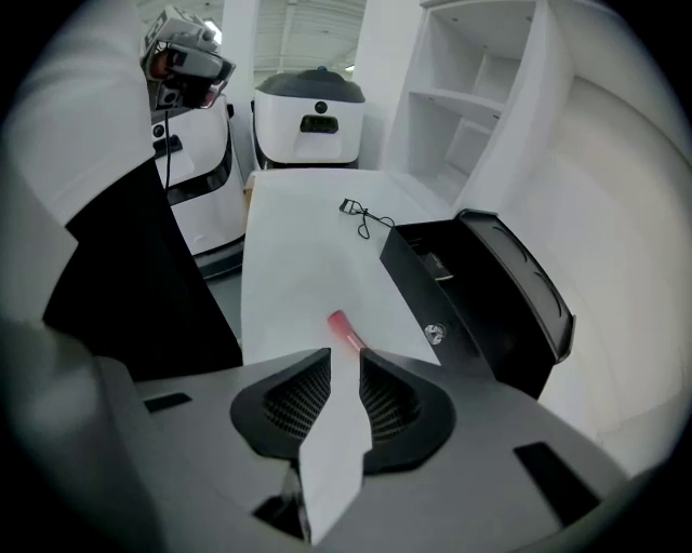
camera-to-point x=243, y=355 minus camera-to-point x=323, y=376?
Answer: 2.8 cm
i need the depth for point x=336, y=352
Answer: 14.4 cm
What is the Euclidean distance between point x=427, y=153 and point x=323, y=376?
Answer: 60.9 cm
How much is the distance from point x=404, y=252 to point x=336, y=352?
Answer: 12.4 cm
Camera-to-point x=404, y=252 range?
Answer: 17.0 cm
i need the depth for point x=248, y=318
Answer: 14.7 cm
